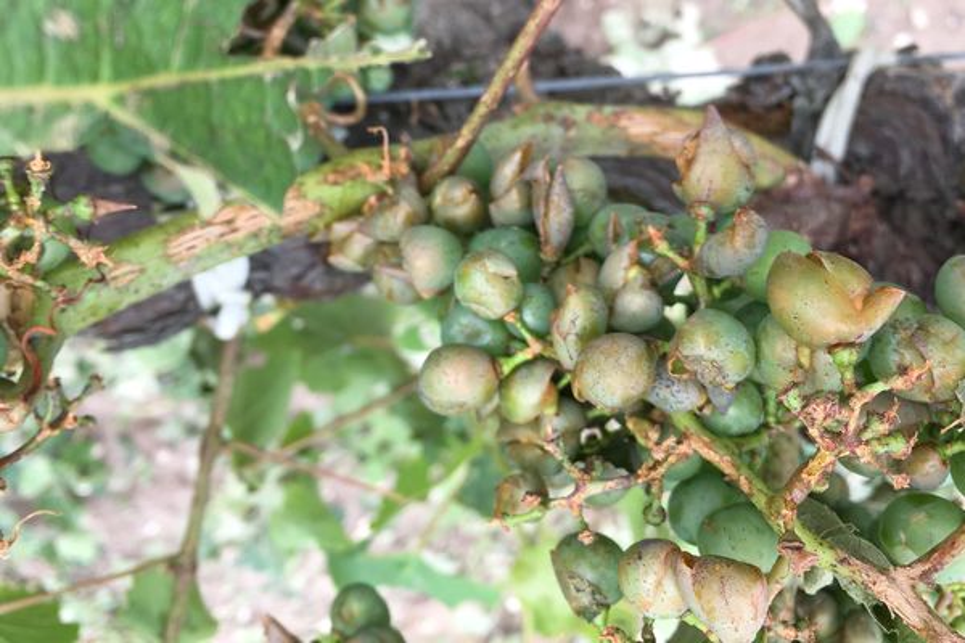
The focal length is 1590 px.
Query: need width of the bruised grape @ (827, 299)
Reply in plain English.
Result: To grasp the bruised grape @ (827, 299), the gripper must open about 0.014 meters.
